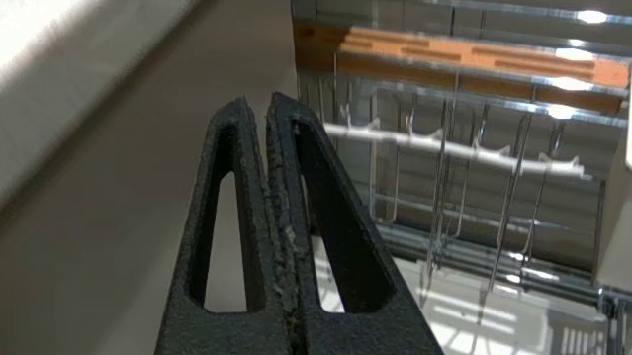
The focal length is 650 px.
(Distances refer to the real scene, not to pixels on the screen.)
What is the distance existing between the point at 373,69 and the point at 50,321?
0.474 metres

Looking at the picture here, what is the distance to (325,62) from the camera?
70.8cm

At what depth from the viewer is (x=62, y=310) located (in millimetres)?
309

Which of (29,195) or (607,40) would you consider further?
(607,40)

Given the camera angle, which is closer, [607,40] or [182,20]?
[182,20]

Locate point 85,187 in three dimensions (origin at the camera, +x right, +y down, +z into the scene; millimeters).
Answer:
(-114, 5, 306)

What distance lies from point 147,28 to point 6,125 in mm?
95

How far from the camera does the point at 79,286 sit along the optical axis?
0.318 metres

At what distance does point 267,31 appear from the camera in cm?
47.9

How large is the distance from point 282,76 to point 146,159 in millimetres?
201

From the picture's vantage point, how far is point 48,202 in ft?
0.920

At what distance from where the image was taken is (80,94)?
0.824ft

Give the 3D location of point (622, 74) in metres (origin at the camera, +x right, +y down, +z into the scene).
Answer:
(0.274, -0.095, 0.630)

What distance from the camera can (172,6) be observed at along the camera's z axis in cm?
30.5

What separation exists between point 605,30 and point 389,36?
28.3 cm

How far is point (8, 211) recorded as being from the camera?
0.837ft

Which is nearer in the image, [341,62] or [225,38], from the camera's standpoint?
[225,38]
